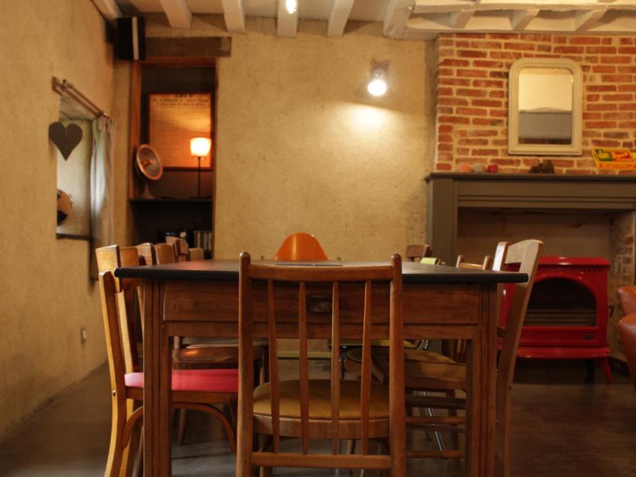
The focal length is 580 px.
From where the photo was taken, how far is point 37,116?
337cm

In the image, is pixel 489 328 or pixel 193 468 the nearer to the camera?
pixel 489 328

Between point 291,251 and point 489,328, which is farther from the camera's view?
point 291,251

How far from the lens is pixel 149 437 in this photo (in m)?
1.63

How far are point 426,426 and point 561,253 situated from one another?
145 inches

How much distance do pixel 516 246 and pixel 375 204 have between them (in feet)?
9.64

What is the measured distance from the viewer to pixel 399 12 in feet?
15.3

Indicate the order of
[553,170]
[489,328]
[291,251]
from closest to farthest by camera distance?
[489,328] < [291,251] < [553,170]

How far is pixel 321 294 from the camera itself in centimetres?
159

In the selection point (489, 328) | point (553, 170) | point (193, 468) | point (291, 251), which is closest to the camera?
point (489, 328)

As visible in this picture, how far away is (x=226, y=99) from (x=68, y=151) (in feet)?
5.77

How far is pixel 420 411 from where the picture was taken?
3.25 meters

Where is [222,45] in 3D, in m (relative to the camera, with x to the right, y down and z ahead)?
(-0.85, -1.71, 5.16)

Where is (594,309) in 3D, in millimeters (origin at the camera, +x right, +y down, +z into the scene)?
(2119, 546, 4495)

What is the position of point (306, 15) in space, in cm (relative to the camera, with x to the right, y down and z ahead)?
(-10, -196, 513)

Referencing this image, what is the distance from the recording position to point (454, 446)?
248 cm

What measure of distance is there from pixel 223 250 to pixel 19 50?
243 centimetres

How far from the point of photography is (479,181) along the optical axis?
189 inches

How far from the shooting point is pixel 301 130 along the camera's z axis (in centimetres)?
517

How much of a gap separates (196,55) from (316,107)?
116 centimetres

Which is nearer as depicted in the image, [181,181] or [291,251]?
[291,251]

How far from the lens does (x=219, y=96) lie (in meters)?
5.16

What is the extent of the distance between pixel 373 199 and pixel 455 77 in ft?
4.09
